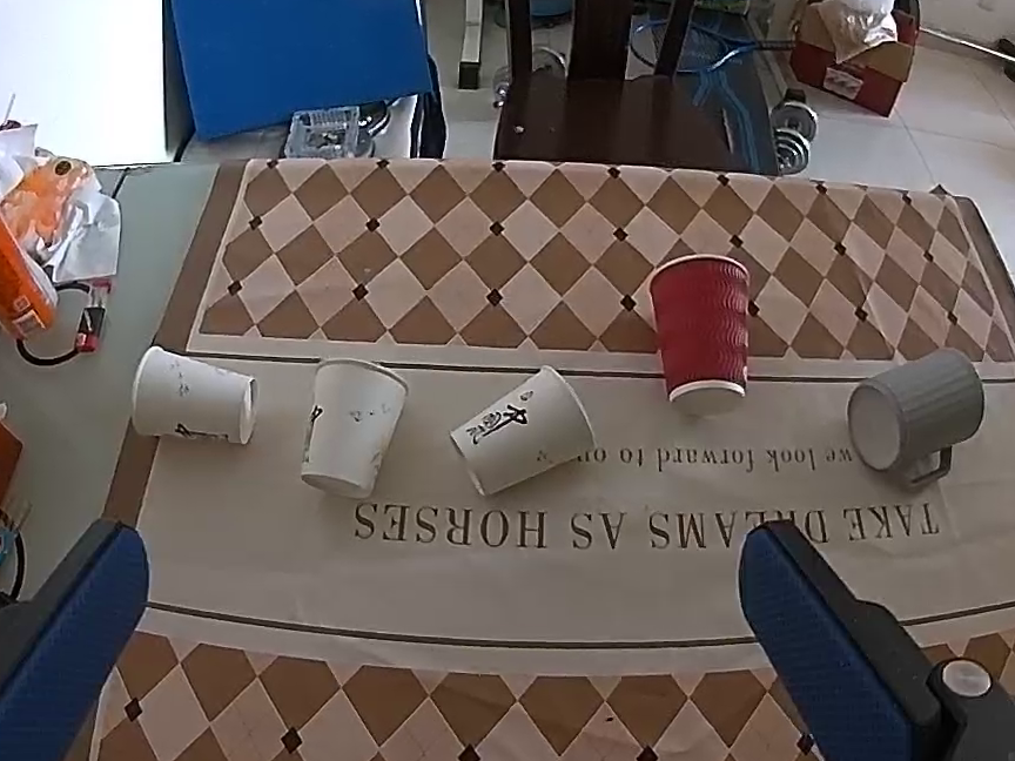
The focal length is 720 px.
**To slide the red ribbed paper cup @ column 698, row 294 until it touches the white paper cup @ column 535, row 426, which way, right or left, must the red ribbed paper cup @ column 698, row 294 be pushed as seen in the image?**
left

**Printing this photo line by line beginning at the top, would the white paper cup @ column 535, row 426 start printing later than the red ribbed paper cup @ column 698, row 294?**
yes

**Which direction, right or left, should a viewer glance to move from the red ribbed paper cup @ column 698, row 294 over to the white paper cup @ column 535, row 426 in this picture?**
left

